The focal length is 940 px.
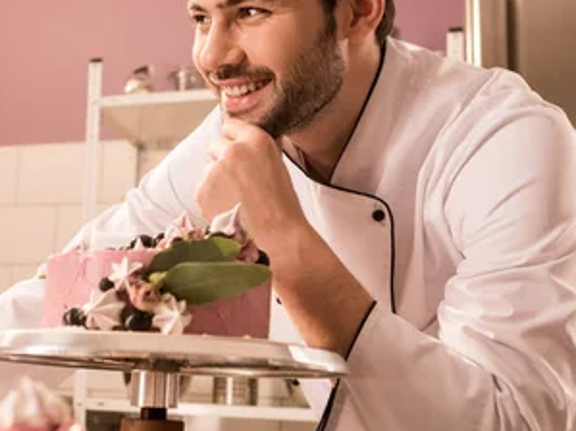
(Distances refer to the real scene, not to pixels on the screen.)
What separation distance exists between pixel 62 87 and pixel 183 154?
1.92 metres

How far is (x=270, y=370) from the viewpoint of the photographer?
3.31ft

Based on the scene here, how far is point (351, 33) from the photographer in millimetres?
1530

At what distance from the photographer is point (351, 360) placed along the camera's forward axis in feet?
3.49

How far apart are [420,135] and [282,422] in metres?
1.61

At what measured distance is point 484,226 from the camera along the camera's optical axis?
1253 mm

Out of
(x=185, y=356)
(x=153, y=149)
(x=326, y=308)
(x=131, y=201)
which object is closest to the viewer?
(x=185, y=356)

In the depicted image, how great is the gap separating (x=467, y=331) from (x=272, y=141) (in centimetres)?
37

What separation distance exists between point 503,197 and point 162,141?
209 centimetres

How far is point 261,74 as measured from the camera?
1.41 meters

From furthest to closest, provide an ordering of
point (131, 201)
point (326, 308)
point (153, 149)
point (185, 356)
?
point (153, 149) → point (131, 201) → point (326, 308) → point (185, 356)

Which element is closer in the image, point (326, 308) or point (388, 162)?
point (326, 308)

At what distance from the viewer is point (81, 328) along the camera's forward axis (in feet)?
3.05

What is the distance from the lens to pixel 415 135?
4.65ft

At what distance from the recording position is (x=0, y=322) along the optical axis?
1316 mm

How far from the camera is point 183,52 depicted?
3.27 metres

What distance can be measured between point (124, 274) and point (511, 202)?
532 millimetres

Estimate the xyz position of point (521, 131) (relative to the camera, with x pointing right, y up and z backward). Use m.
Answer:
(0.31, 0.11, -1.30)

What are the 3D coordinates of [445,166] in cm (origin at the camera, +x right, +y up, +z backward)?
(22, 7, -136)

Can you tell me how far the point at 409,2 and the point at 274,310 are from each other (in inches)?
72.6

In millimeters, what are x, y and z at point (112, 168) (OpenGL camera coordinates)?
(-605, 164, -3211)

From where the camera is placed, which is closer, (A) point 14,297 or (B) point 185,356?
(B) point 185,356

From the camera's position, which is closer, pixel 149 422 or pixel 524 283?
pixel 149 422
